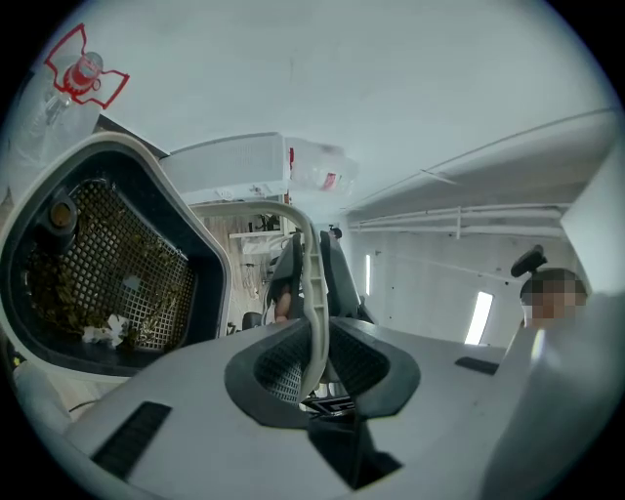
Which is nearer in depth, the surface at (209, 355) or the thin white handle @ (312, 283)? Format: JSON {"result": "surface at (209, 355)"}
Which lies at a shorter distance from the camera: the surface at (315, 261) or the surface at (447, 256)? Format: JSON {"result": "surface at (315, 261)"}
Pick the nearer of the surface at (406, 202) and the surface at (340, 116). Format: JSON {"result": "surface at (340, 116)"}
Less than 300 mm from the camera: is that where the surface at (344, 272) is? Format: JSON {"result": true}
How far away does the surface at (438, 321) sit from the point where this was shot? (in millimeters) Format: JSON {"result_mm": 2069}
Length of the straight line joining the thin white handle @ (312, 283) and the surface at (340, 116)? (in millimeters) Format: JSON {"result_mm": 818}
